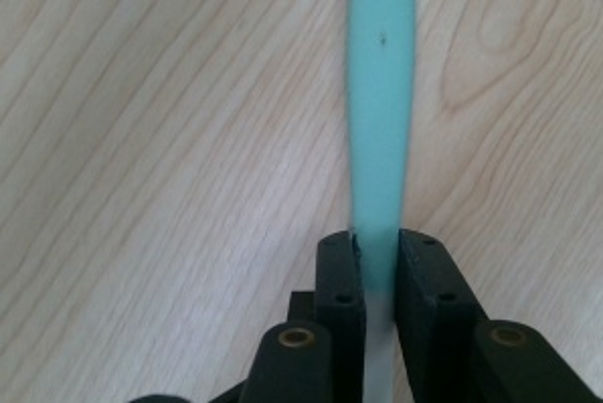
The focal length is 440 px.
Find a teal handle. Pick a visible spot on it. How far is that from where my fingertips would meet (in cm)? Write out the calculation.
Where the fingertips would meet: at (367, 272), depth ≈ 11.4 cm
Teal handle: at (385, 120), depth ≈ 9.5 cm
Forward = object depth - fingertip depth = 9.5 - 11.4 = -1.9 cm
Right of the fingertips ≈ 0.2 cm
Down from the fingertips ≈ -3.4 cm
Distance = sqrt(forward^2 + right^2 + down^2) = sqrt((-1.9)^2 + 0.2^2 + (-3.4)^2) = 3.9 cm
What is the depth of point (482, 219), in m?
0.115
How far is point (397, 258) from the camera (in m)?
0.094
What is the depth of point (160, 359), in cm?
11.2
